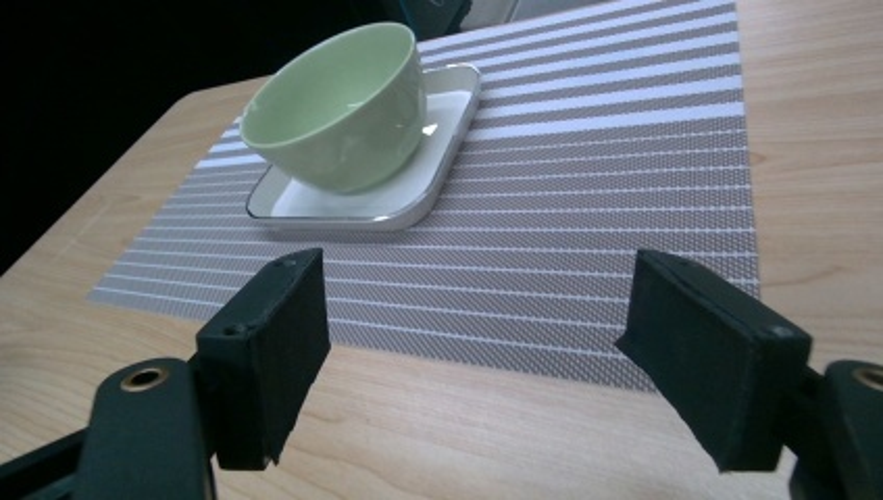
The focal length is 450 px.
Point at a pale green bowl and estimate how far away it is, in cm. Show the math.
Position in the image: (371, 107)
Opposite edges: (262, 155), (421, 76)
Apparent size = √((421 - 262)² + (155 - 76)²) = 178 px
Actual size ≈ 10.2 cm
Depth = focal length × actual size / apparent size = 450 × 10.2 / 178 = 25.8 cm
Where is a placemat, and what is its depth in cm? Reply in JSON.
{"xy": [598, 171], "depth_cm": 23.9}
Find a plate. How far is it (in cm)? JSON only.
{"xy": [290, 203], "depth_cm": 32.8}
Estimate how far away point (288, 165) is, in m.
0.258
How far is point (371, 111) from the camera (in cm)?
24.2
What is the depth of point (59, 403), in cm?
29.2
